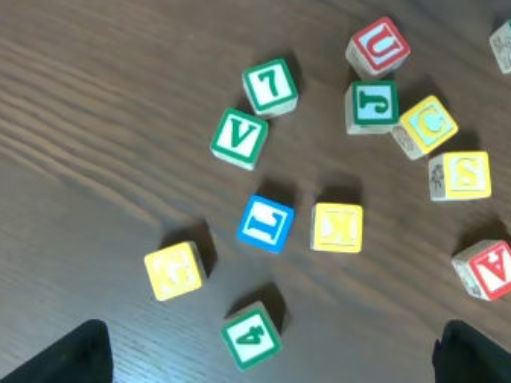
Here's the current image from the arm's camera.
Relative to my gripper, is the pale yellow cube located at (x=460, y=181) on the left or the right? right
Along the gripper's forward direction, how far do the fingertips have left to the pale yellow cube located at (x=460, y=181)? around 21.6 cm
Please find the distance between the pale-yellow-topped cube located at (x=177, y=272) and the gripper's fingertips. around 22.5 cm
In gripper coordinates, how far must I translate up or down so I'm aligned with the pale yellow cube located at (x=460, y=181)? 7.3 cm down
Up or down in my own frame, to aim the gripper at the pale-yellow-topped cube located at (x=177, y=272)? down
